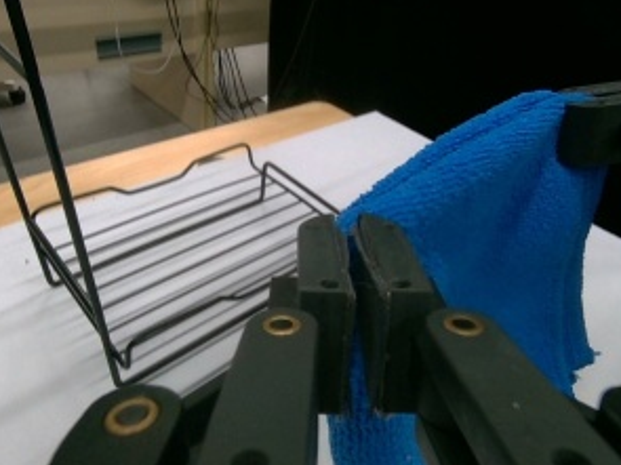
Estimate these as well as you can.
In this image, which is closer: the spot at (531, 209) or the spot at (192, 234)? spot at (531, 209)
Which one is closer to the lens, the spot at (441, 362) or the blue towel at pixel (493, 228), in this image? spot at (441, 362)
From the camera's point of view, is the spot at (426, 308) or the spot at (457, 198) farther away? spot at (457, 198)
